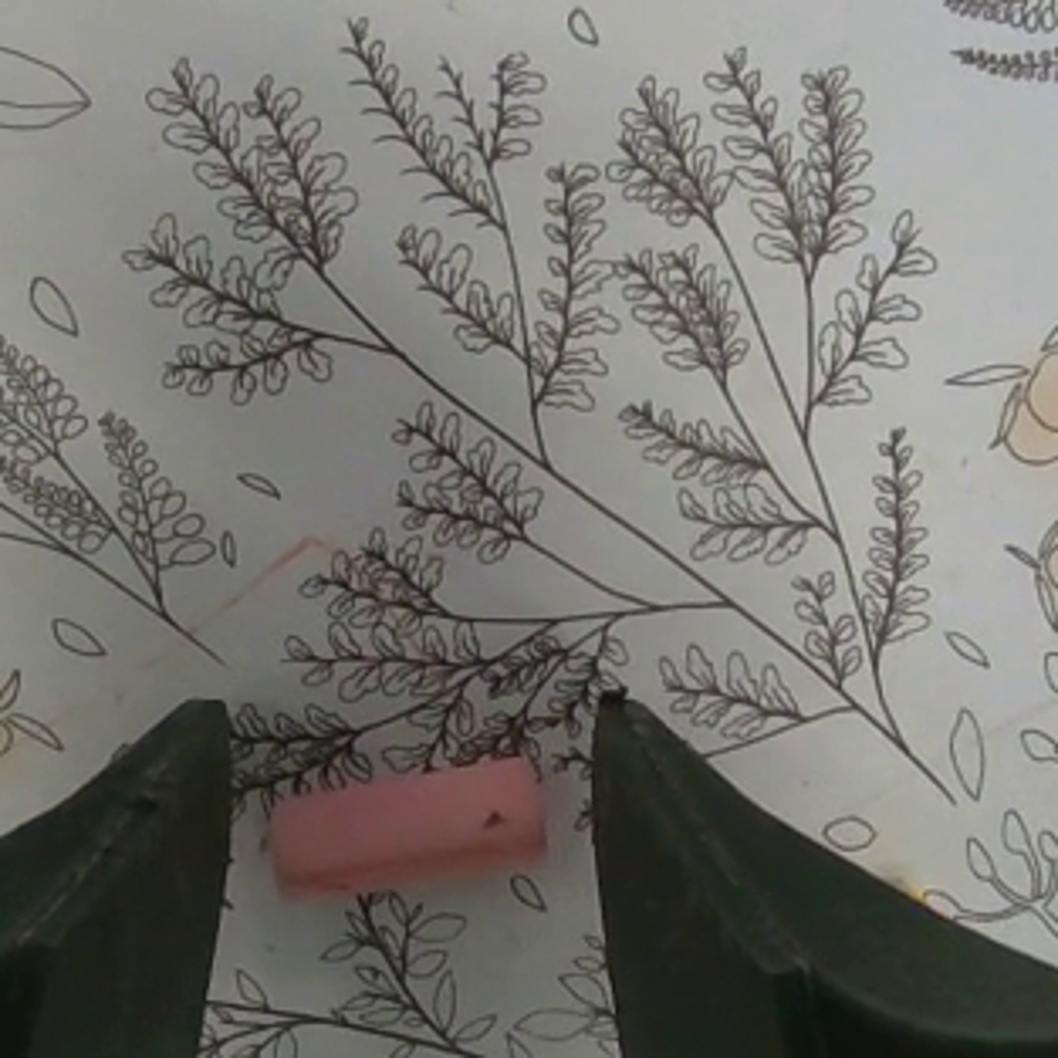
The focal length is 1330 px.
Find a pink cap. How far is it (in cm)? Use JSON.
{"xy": [464, 819], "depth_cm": 15.2}
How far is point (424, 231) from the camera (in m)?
0.14
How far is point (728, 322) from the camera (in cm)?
14.8
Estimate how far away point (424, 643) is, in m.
0.15
